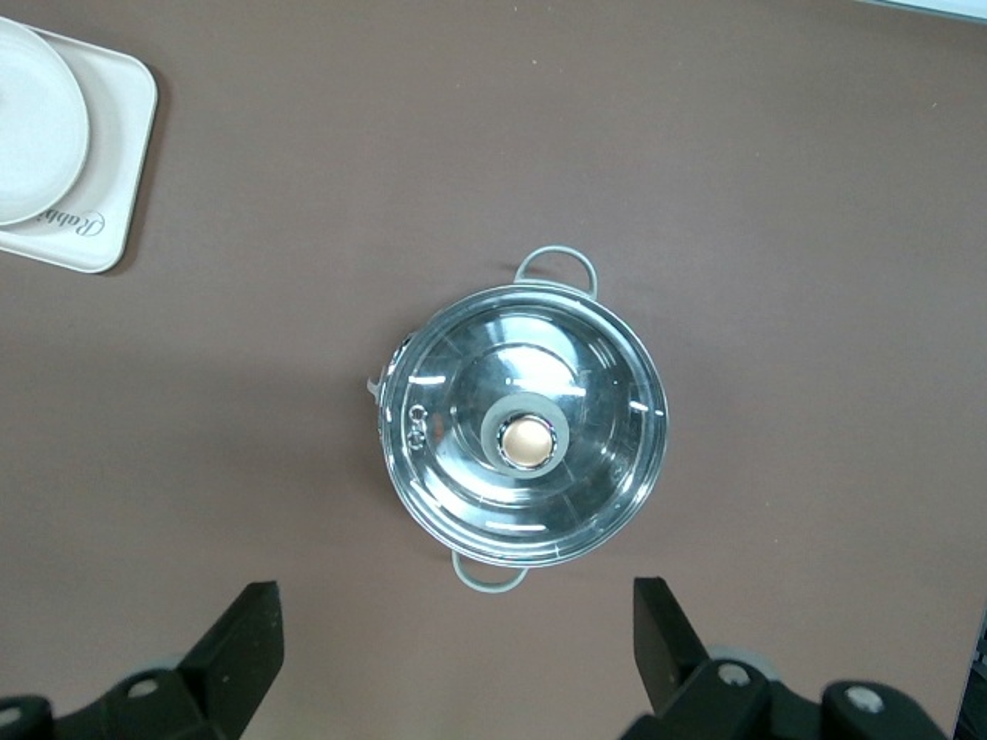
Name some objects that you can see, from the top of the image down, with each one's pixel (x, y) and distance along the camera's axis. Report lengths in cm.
white plate: [43, 116]; 59.6 cm
white plastic tray: [87, 232]; 60.7 cm
silver pot with lid: [523, 426]; 45.0 cm

